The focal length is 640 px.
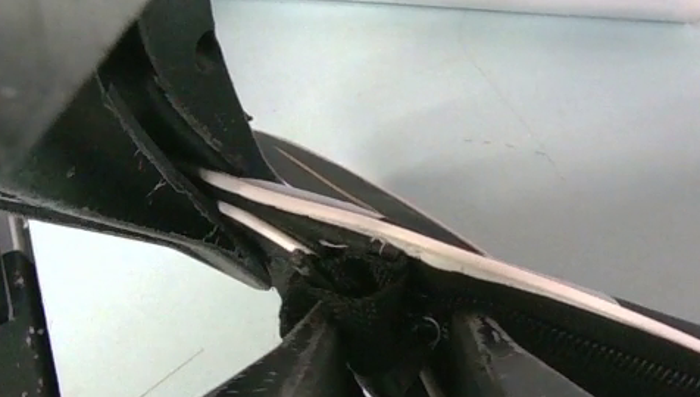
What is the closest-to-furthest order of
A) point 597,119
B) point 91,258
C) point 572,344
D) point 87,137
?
1. point 87,137
2. point 572,344
3. point 91,258
4. point 597,119

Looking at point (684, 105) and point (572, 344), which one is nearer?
point (572, 344)

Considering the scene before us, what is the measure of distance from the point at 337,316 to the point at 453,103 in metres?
0.319

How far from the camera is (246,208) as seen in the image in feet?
0.477

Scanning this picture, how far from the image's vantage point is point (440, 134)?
41.0 cm

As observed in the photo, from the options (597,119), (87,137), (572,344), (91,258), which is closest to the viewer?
(87,137)

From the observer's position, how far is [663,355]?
121mm

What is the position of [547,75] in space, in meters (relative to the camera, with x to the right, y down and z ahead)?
(0.138, -0.085, 0.437)

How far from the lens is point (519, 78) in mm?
435

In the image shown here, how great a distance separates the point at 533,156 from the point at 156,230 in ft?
1.023

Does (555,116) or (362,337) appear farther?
(555,116)

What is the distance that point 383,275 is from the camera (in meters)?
0.131

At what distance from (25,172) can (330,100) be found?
1.106 ft

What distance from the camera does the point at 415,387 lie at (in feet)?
0.432

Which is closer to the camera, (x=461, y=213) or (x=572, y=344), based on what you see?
(x=572, y=344)

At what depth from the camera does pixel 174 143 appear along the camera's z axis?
129 mm

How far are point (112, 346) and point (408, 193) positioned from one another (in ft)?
0.610

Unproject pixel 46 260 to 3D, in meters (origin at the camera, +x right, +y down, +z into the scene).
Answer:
(-0.169, 0.036, 0.366)

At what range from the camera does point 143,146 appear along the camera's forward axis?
0.118 m

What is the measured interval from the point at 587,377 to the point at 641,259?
0.868ft

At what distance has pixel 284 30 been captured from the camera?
18.11 inches

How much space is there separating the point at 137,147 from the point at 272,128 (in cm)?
30.0

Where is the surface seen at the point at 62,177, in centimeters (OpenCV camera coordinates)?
(-4.5, -0.3, 10.4)
